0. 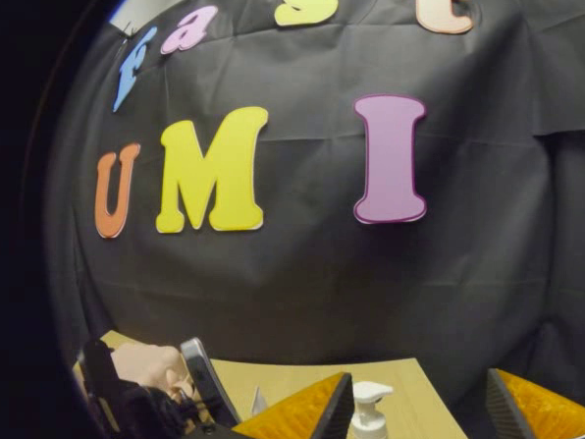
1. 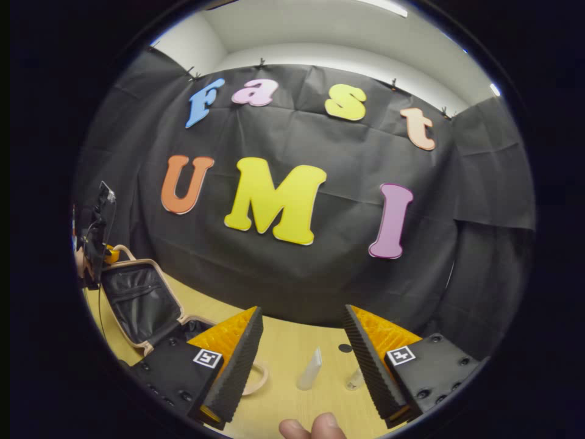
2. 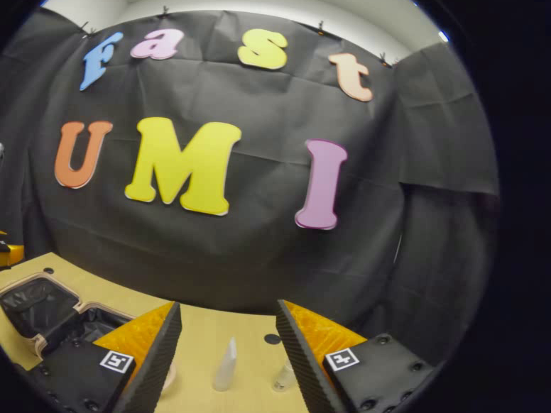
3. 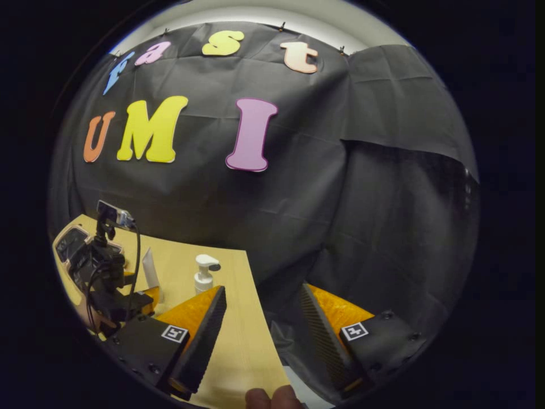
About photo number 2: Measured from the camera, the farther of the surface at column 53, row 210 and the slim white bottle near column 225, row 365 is the surface at column 53, row 210.
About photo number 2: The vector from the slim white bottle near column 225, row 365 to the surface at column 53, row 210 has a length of 94.6 cm.
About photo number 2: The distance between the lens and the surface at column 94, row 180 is 67.0 cm.
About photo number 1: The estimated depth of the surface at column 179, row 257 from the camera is 83.7 cm.
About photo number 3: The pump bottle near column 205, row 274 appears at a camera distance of 37.7 cm.
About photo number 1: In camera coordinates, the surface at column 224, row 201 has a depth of 81.7 cm.
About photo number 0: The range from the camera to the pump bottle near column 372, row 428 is 31.9 cm.
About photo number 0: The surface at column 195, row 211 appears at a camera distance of 81.3 cm.
